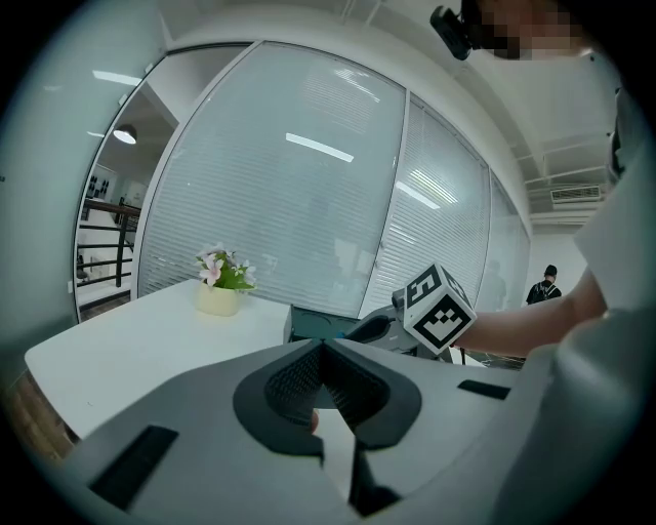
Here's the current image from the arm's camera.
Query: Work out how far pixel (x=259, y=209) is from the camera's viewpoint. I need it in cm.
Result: Roughly 59.6 cm
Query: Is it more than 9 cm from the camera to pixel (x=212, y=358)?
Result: Yes
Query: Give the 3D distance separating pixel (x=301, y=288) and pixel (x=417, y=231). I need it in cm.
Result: Roughly 69.2 cm
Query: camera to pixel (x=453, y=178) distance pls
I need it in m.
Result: Roughly 0.846 m
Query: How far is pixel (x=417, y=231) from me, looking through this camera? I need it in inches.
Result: Roughly 30.9 in
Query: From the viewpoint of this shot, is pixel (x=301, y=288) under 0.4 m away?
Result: No
